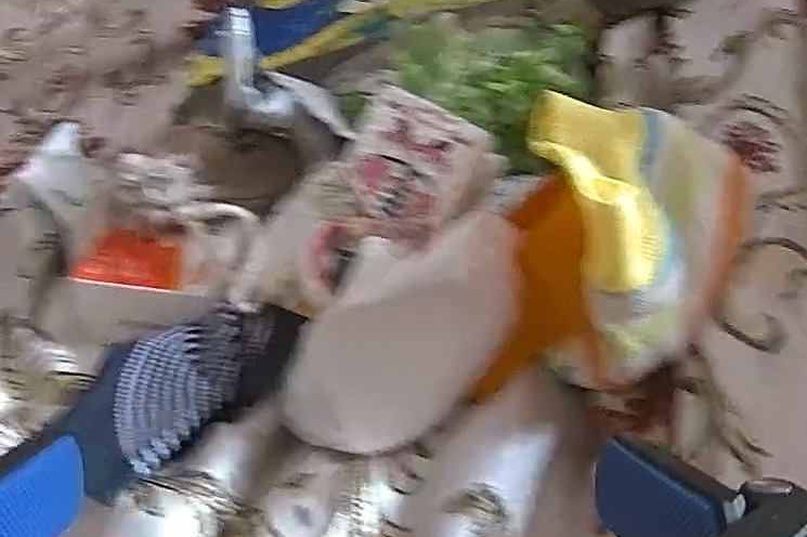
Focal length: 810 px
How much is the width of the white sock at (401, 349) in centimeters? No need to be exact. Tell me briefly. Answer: The width across the white sock at (401, 349) works out to 6 centimetres.
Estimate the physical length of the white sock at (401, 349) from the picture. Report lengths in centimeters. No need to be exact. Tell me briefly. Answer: The estimated length of the white sock at (401, 349) is 11 centimetres.
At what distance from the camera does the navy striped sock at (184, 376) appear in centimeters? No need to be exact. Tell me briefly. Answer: The distance from the camera to the navy striped sock at (184, 376) is 33 centimetres.
